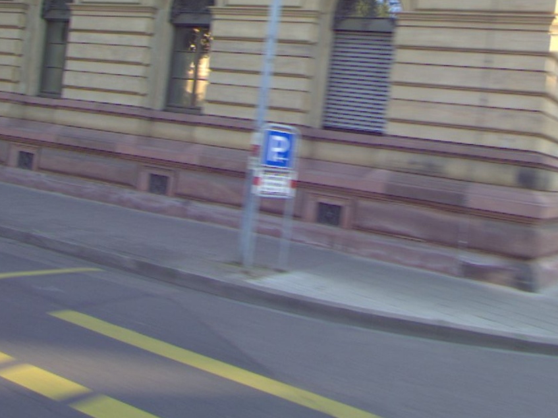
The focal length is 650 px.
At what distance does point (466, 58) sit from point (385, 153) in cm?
180

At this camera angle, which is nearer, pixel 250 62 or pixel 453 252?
pixel 453 252

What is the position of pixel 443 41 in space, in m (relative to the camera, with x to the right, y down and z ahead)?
(2.42, -2.36, 9.24)

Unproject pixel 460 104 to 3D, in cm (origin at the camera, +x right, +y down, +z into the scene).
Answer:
(264, -145, 918)

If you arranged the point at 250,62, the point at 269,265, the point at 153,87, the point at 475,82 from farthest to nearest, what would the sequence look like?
1. the point at 153,87
2. the point at 250,62
3. the point at 475,82
4. the point at 269,265

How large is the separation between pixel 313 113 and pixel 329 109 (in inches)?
11.4

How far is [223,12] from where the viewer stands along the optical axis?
1122 centimetres

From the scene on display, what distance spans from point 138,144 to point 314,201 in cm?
374

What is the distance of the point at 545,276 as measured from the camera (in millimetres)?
8764

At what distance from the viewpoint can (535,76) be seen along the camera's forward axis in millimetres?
8599

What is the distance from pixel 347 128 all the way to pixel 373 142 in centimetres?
60

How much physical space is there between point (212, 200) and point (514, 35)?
5.51m

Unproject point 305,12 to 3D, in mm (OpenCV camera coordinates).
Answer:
(439, -3067, 10370)

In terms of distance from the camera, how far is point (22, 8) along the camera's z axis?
13.8 metres

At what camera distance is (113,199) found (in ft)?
40.0

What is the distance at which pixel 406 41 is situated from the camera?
9522 millimetres

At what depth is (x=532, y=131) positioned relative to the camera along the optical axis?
8.63m

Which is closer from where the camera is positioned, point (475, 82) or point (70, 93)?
point (475, 82)

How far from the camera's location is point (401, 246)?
944 cm

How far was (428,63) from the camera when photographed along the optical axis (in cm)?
940

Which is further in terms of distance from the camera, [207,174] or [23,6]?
[23,6]

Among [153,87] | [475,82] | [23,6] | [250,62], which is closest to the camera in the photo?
[475,82]

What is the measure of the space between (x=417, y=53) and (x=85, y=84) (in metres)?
6.66
